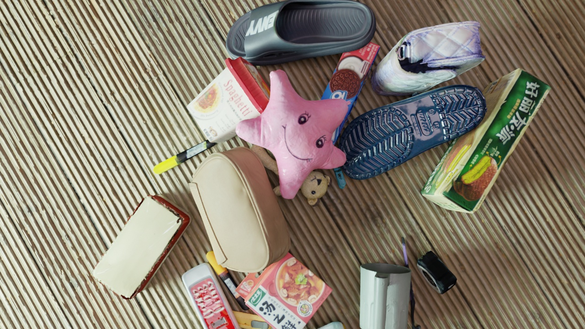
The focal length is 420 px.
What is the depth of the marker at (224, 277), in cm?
74.4
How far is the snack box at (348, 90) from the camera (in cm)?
73.9
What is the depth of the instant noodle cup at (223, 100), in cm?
72.0
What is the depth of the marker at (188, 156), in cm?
75.9
